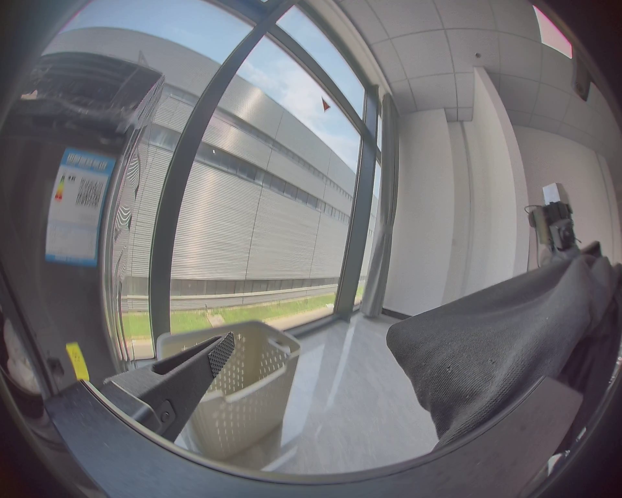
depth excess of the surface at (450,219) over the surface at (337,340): 0.331 metres
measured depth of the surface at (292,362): 0.428 metres
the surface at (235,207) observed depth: 0.749 metres
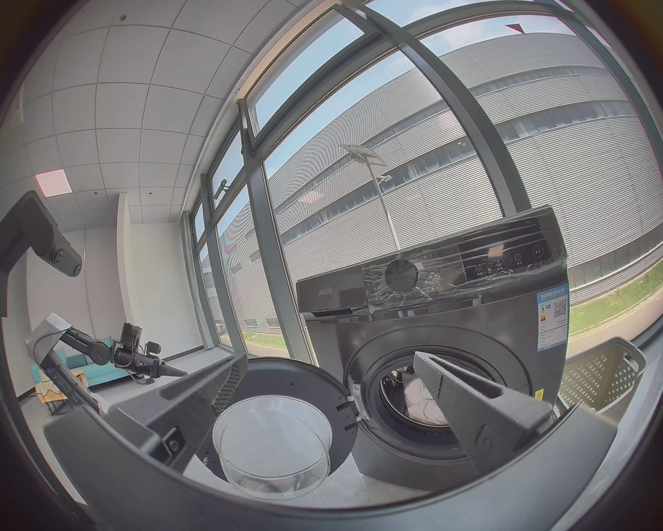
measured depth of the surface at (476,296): 0.244 metres
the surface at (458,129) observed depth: 0.590 metres
